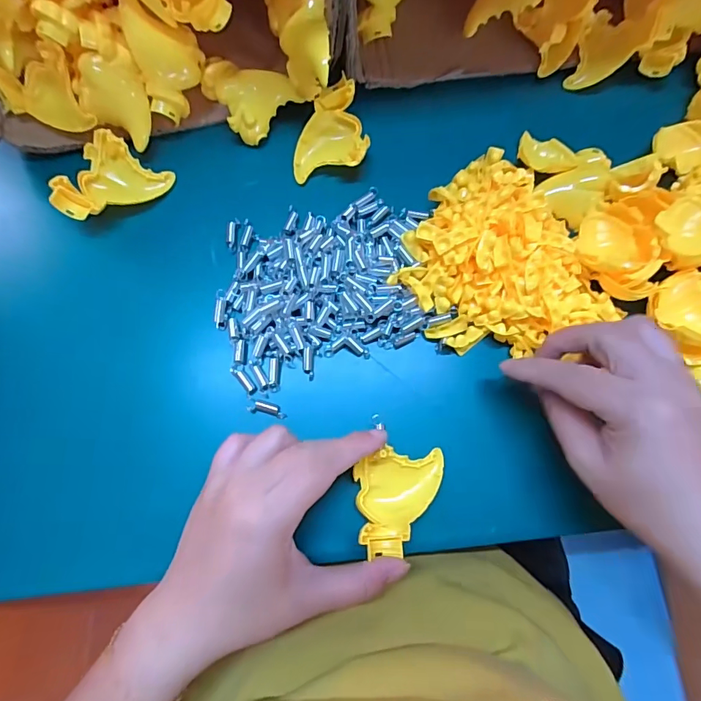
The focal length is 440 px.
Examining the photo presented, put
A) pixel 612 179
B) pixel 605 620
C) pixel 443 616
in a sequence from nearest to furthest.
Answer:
1. pixel 443 616
2. pixel 612 179
3. pixel 605 620

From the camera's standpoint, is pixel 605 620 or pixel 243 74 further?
pixel 605 620

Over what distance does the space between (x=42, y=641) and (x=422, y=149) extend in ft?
1.819

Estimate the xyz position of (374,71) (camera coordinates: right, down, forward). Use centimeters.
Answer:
(1.9, -22.2, 34.9)

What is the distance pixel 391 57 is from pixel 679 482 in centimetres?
35.7

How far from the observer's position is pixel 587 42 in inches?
14.14

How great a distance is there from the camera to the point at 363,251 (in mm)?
314

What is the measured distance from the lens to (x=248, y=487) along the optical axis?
24.5 centimetres

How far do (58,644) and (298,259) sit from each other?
1.368ft

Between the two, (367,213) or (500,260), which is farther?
(367,213)

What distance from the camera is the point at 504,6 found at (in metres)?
0.343

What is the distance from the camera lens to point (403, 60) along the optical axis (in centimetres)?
35.6

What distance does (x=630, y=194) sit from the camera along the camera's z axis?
309mm

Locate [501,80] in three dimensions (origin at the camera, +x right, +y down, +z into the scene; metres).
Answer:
(0.125, -0.223, 0.364)

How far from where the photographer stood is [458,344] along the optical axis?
1.003 feet

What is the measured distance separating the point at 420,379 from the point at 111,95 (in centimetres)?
30.0

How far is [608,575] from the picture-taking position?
45.3 centimetres

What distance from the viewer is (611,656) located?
37.7 cm

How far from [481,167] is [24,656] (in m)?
0.555

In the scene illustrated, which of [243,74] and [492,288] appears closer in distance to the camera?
[492,288]

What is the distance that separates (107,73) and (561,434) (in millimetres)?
384

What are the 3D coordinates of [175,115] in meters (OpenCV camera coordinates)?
(-0.131, -0.176, 0.330)

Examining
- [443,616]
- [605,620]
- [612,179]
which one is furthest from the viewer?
[605,620]
